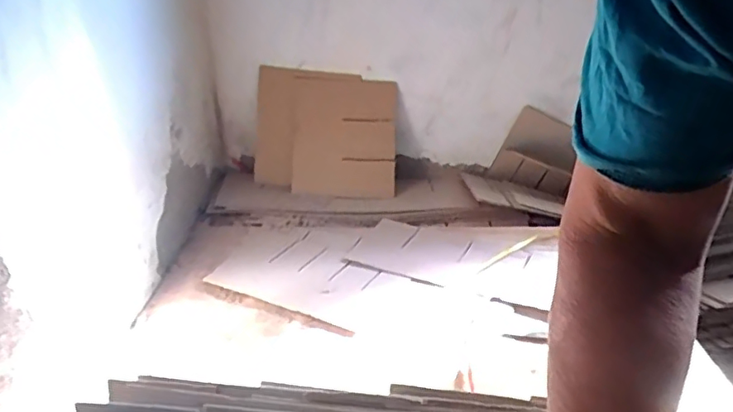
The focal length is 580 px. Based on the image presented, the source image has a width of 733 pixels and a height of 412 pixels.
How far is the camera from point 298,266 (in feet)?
3.004

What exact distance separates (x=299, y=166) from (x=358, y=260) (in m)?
0.285

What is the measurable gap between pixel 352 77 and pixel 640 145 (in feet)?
2.924

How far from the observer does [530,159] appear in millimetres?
1165

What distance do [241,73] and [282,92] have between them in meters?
0.144

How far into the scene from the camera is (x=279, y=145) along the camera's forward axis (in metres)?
1.128

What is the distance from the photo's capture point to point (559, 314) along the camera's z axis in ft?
1.107

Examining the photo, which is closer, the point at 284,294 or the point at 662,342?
the point at 662,342

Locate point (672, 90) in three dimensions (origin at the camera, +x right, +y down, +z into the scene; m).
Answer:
(0.133, -0.050, 0.252)

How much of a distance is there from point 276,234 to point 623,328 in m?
0.755

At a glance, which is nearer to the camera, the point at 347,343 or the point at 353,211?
the point at 347,343

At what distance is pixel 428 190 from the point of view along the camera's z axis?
115.0 centimetres

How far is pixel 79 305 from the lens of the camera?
724 millimetres

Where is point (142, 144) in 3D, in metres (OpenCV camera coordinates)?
(-0.324, -0.089, 0.840)

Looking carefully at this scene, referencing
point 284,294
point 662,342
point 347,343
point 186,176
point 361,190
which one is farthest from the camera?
point 361,190

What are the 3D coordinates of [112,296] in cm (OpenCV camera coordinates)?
(-34.0, 12.1, 77.5)

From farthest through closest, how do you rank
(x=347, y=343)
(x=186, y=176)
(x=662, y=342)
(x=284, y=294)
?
(x=186, y=176) > (x=284, y=294) > (x=347, y=343) > (x=662, y=342)

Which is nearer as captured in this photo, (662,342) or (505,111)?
(662,342)

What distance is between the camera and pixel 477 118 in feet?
3.757

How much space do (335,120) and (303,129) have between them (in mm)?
66

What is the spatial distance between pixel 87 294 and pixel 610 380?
0.638 meters

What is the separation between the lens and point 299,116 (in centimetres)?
112.6

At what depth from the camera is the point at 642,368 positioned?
30.7 cm
